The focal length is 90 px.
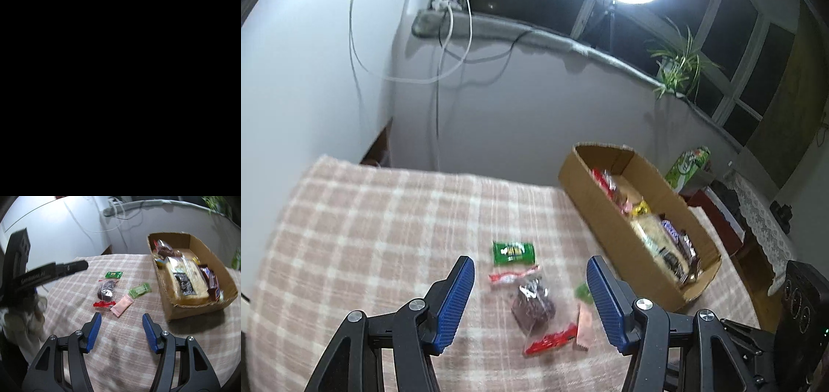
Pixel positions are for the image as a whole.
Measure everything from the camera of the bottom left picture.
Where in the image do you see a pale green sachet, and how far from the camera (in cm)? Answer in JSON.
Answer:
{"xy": [140, 290], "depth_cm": 19.8}

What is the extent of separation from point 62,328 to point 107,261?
0.834 ft

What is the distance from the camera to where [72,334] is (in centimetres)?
6.9

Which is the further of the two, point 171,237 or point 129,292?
point 171,237

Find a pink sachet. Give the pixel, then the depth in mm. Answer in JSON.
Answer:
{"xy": [122, 305], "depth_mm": 180}

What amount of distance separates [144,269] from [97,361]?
242 mm

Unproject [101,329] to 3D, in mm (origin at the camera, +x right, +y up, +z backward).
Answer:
(-38, -75, -168)

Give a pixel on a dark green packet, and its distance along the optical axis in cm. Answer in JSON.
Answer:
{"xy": [114, 275], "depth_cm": 25.0}

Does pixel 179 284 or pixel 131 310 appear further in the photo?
pixel 131 310

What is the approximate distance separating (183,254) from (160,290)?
0.175 meters

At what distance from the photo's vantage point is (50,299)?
0.284m

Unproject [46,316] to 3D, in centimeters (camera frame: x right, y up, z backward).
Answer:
(-25.9, -8.7, -23.6)

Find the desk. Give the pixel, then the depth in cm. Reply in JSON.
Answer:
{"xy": [123, 346], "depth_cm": 13.9}

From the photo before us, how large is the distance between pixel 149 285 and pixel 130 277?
0.185ft

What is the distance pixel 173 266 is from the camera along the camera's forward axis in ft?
0.532

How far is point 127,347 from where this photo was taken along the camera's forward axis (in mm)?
136

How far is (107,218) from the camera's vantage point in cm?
52.8

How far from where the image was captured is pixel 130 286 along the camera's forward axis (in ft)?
0.715

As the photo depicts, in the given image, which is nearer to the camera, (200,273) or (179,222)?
(200,273)

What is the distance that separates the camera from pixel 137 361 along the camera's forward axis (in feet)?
0.383

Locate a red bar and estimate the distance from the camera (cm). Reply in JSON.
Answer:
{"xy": [104, 304], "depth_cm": 19.0}

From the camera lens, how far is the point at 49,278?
82 millimetres

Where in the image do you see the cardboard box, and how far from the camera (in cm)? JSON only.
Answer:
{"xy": [195, 308], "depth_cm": 8.9}
